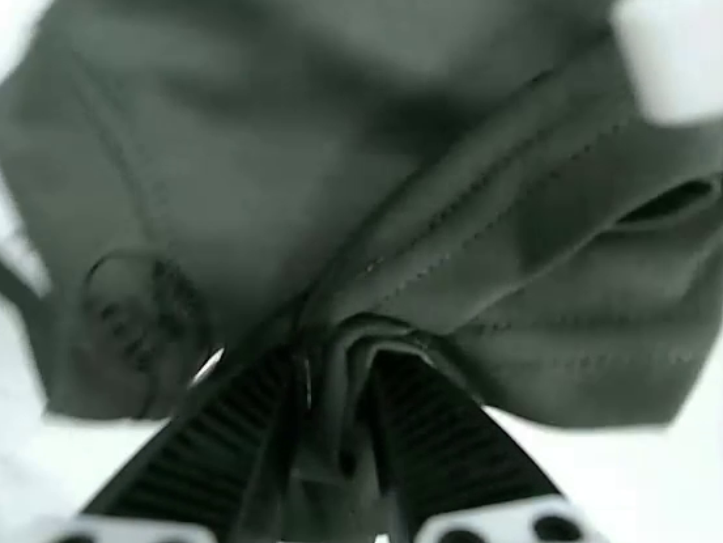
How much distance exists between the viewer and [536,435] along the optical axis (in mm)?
170

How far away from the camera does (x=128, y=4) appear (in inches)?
4.73

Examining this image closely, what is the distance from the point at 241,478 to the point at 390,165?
7.5cm

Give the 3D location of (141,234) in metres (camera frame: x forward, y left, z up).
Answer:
(0.140, 0.052, 0.009)

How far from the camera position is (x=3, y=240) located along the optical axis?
142mm

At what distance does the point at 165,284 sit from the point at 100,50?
0.054 m

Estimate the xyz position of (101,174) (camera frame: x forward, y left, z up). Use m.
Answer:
(0.134, 0.059, 0.022)

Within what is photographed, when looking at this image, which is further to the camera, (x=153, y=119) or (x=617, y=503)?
(x=617, y=503)

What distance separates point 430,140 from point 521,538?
0.085 m

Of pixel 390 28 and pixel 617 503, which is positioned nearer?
pixel 390 28

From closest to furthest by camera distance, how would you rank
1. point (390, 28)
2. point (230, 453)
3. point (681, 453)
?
point (230, 453) → point (390, 28) → point (681, 453)

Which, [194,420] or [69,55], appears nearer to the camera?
[194,420]

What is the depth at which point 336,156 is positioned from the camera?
0.133 metres

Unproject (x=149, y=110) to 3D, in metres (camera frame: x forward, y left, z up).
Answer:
(0.129, 0.046, 0.035)

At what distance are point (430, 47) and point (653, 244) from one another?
0.218 feet

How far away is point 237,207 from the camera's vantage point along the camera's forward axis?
0.137 m

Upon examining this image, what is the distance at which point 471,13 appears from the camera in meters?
0.121

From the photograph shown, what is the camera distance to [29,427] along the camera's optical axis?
6.76 inches

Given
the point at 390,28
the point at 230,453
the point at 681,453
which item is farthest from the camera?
the point at 681,453

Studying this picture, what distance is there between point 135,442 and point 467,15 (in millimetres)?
145

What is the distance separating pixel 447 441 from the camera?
0.094 meters

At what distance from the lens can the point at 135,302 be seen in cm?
14.3
